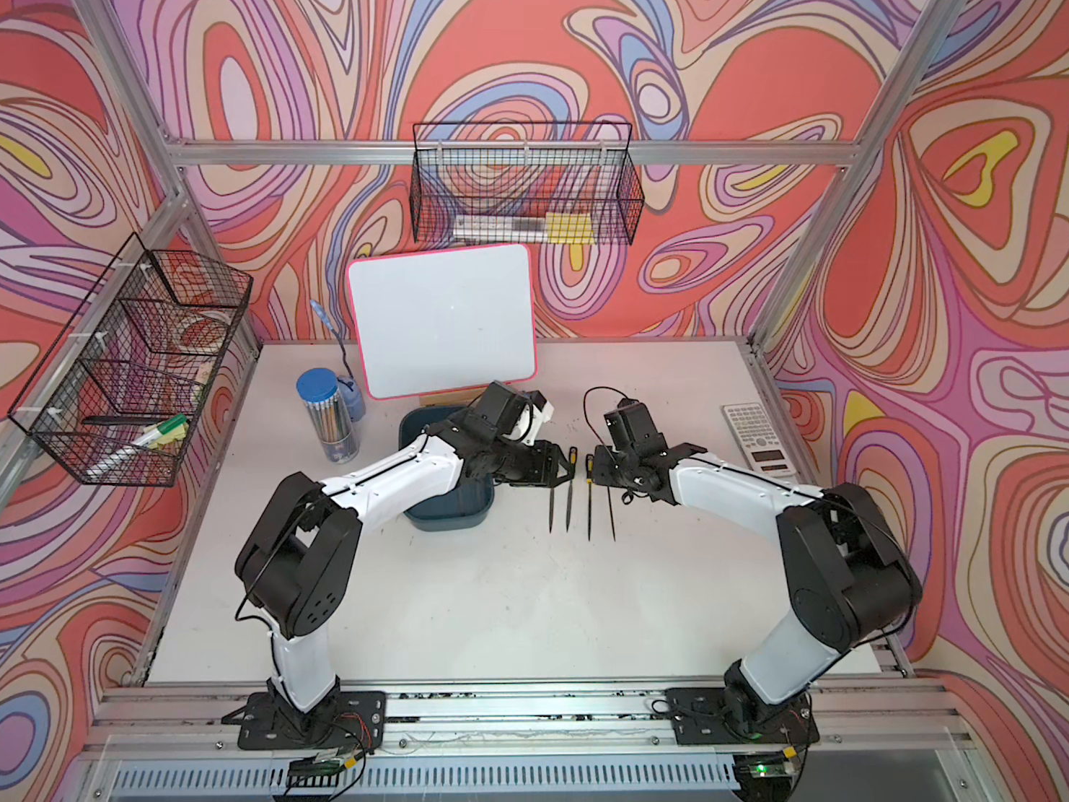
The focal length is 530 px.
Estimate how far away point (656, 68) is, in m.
0.838
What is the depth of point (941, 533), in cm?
76.7
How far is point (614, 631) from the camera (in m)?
0.832
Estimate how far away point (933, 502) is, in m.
0.787
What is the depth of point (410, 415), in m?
1.014
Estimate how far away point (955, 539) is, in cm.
74.5
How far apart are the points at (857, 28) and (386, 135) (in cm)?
74.2
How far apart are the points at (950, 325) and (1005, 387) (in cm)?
11.7
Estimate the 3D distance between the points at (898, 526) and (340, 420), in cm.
94.0
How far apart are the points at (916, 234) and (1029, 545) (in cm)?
45.9
